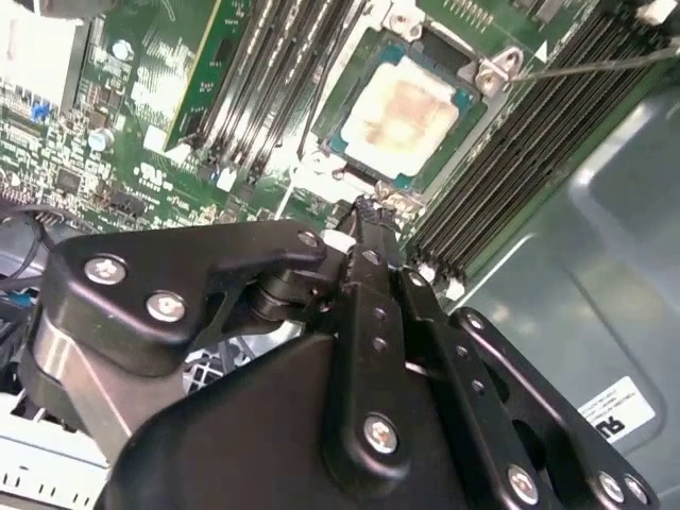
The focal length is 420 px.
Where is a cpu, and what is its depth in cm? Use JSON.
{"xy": [409, 106], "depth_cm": 18.7}
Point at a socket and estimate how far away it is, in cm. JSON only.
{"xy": [351, 149], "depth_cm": 19.9}
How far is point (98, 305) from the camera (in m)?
0.06
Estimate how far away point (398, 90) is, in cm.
18.3
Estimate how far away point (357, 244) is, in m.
0.13
